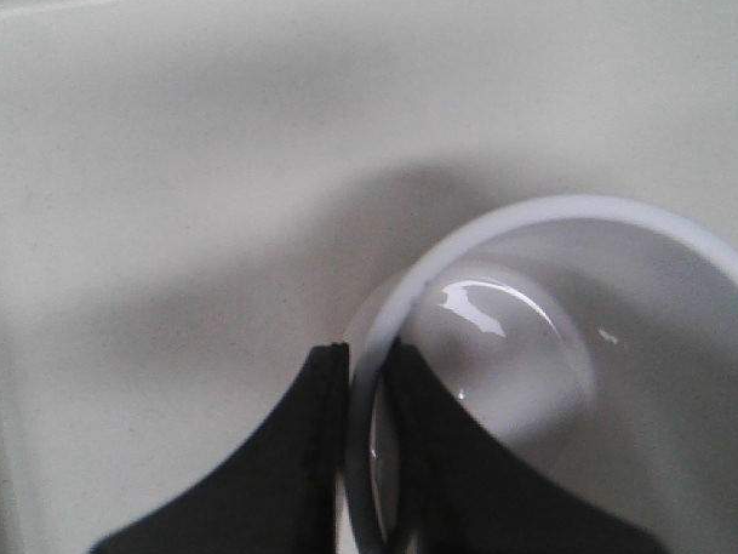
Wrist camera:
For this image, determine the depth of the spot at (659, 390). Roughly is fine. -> 6 inches.
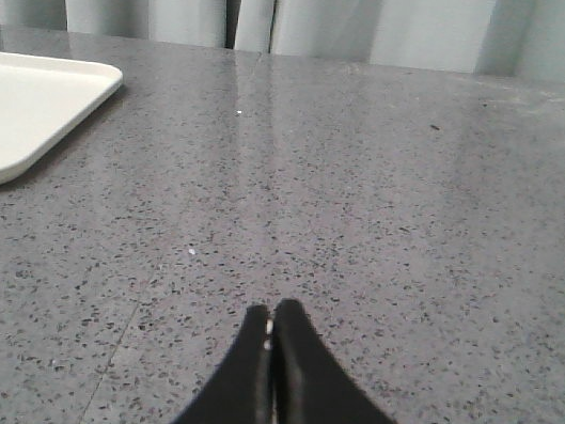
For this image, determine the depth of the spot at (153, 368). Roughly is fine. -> 8 inches.
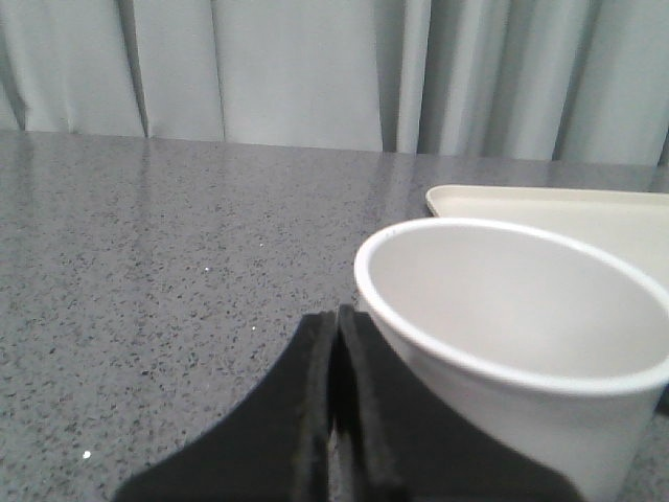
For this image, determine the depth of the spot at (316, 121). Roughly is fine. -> 23 inches.
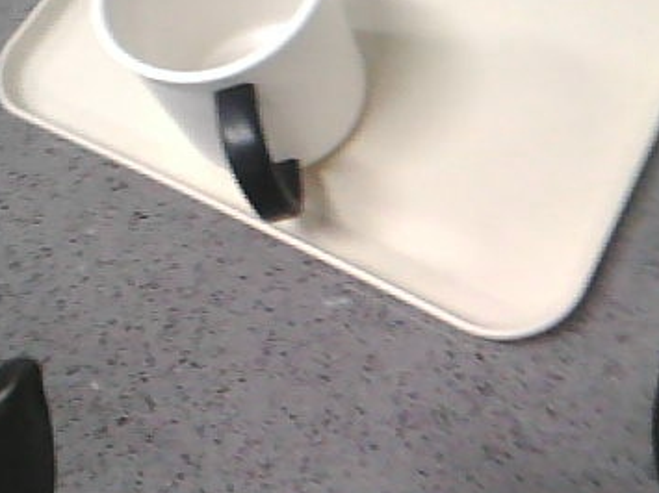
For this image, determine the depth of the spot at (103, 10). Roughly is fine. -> 14 inches.
